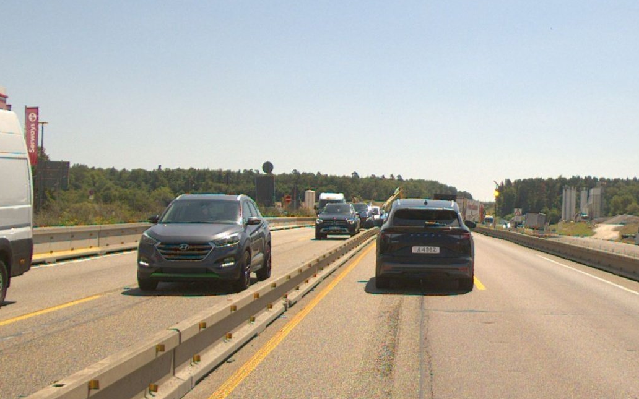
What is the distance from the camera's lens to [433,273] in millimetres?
16921

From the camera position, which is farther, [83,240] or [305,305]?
[83,240]

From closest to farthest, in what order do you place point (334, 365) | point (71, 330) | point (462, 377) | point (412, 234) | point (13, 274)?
point (462, 377)
point (334, 365)
point (71, 330)
point (13, 274)
point (412, 234)

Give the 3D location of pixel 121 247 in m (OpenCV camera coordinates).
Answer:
(-5.90, 1.39, 31.00)

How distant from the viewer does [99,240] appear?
2927cm

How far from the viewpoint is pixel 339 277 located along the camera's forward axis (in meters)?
20.7

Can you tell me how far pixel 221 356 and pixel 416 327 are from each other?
370cm

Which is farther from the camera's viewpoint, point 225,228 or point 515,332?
point 225,228

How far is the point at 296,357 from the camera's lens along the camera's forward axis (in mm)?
10187

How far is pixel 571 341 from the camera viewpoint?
11328mm

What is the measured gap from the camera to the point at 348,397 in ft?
26.1

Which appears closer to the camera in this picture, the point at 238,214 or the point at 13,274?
the point at 13,274

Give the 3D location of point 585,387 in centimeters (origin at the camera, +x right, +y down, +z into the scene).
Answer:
(225, 153, 831)

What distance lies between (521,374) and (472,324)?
3887 mm

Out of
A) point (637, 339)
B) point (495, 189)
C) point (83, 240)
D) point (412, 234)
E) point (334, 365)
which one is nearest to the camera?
point (334, 365)

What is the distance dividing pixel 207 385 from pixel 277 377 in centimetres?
71

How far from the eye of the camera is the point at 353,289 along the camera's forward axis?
59.5ft

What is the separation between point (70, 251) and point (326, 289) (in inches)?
427

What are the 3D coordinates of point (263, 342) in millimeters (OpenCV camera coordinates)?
(-615, 1515, 11270)

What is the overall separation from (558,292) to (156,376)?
11999 mm

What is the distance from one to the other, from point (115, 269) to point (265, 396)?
640 inches

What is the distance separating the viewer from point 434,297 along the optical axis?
16.5 metres

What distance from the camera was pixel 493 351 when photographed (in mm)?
10542
